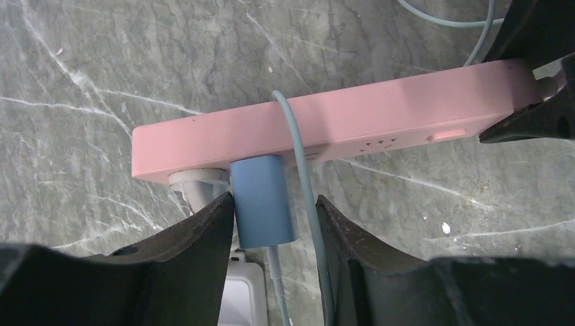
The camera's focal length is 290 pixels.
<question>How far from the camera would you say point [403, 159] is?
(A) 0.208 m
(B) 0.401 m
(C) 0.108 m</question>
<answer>A</answer>
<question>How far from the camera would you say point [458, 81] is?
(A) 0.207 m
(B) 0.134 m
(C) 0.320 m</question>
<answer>B</answer>
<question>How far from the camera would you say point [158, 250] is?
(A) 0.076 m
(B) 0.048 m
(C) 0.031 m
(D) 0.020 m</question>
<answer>A</answer>
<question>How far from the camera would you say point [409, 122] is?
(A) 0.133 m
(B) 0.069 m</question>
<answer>A</answer>
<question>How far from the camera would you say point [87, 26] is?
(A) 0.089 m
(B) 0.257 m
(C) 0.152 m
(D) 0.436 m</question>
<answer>B</answer>
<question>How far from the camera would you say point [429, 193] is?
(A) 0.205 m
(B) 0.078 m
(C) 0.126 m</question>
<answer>A</answer>
